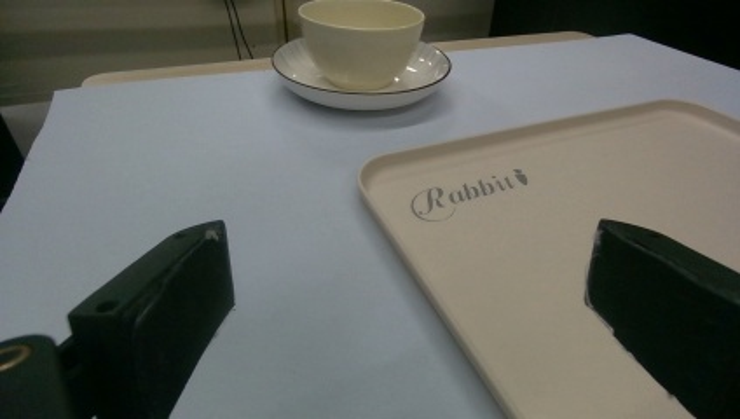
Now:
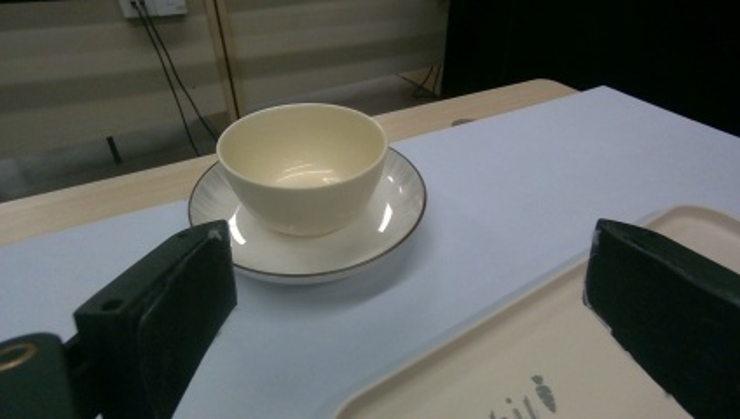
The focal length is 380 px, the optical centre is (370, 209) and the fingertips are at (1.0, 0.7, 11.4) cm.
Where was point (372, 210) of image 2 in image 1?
[405, 77]
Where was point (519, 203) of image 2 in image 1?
[528, 91]
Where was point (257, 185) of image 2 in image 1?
[326, 27]
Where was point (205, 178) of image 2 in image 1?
[283, 50]
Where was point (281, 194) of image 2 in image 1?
[341, 35]
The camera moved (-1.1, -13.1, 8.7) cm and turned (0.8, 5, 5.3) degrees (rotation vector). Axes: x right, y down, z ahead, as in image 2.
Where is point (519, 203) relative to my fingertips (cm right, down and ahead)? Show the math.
Match in image 1: (528, 91)
Lens distortion: small
Corrected for the turn = (528, 91) rotated by (-0.8, -5, -5.3) degrees = (479, 88)
Disparity in y = 88 - 203 = -115 px
Pixels from centre = 88 - 209 = -121 px
Depth = (focal length * move down - pixels from centre * move ahead) / disparity = (380 * (-13.1) - (-121) * 8.7) / (-115) = (-4978 - (-1052.7)) / (-115) = -3925.3 / (-115) = 34.1 cm
Right of the camera = (x - centre x) * depth / focal length = (519 - 370) * 34.1 / 380 = 13.4 cm
Down from the camera = (y - centre y) * depth / focal length = (203 - 209) * 34.1 / 380 = -0.5 cm
Offset = (right, down, depth) - fingertips = (13.4, -0.5, 34.1) - (1.0, 0.7, 11.4) = (12.4, -1.2, 22.7) cm
If I closed now, would that point be between the fingertips? no
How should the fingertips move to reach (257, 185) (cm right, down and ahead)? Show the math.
Match in image 1: (326, 27)
Lens distortion: small
Corrected for the turn = (326, 27) rotated by (-0.8, -5, -5.3) degrees = (276, 37)
Disparity in y = 37 - 185 = -148 px
Pixels from centre = 37 - 209 = -172 px
Depth = (focal length * move down - pixels from centre * move ahead) / disparity = (380 * (-13.1) - (-172) * 8.7) / (-148) = (-4978 - (-1496.4)) / (-148) = -3481.6 / (-148) = 23.5 cm
Right of the camera = (x - centre x) * depth / focal length = (257 - 370) * 23.5 / 380 = -7.0 cm
Down from the camera = (y - centre y) * depth / focal length = (185 - 209) * 23.5 / 380 = -1.5 cm
Offset = (right, down, depth) - fingertips = (-7.0, -1.5, 23.5) - (1.0, 0.7, 11.4) = (-8.0, -2.2, 12.1) cm
If I closed now, would that point be between the fingertips? no
